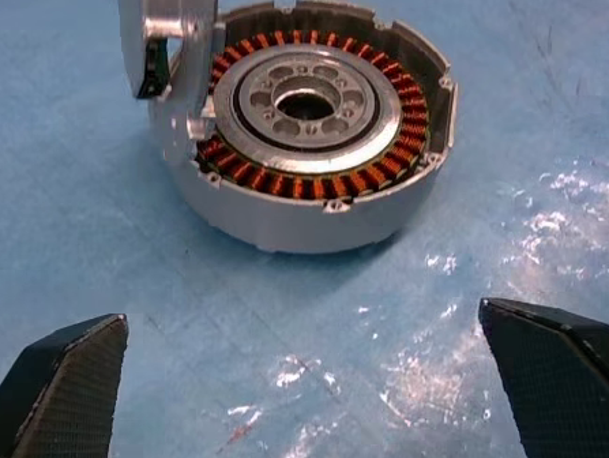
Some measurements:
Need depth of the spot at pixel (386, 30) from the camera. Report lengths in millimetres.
182

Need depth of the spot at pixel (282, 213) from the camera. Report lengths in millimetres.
142

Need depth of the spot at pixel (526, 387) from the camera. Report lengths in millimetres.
93

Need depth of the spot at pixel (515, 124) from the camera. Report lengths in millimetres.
210

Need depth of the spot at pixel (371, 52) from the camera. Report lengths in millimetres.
183

